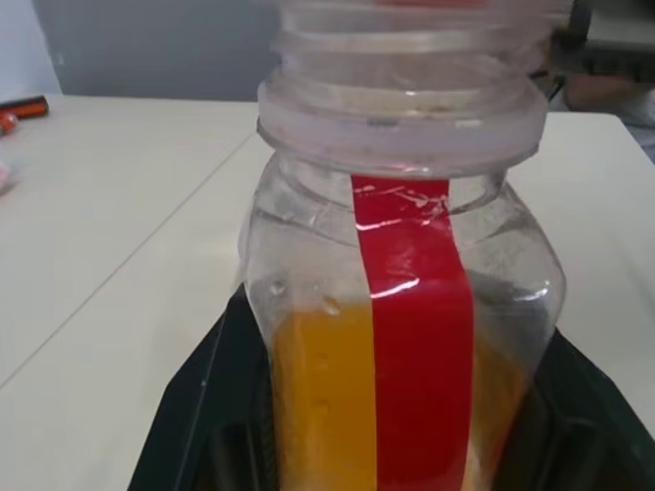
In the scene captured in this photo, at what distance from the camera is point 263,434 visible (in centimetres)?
6.3

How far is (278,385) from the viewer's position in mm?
65

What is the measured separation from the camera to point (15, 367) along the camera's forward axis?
251 mm

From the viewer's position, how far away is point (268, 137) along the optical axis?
68 mm

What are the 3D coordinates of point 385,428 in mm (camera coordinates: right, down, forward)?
(7, 23, 61)

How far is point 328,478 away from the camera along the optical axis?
6.5 centimetres

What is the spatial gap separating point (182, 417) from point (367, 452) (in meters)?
0.02

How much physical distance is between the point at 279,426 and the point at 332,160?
37mm

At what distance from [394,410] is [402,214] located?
0.081ft

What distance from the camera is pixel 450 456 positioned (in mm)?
63

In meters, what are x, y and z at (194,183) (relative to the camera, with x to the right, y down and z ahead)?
(-0.117, -0.055, 0.430)

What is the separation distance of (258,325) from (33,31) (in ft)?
2.80

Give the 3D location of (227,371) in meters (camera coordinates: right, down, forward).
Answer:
(-0.013, 0.017, 0.064)

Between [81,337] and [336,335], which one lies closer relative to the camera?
[336,335]

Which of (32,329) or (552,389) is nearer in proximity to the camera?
(552,389)

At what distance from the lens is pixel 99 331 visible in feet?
0.89

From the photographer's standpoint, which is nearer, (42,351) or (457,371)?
(457,371)

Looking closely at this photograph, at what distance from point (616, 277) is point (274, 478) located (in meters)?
0.30

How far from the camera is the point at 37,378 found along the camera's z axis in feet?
0.80

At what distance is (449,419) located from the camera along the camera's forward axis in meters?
0.06
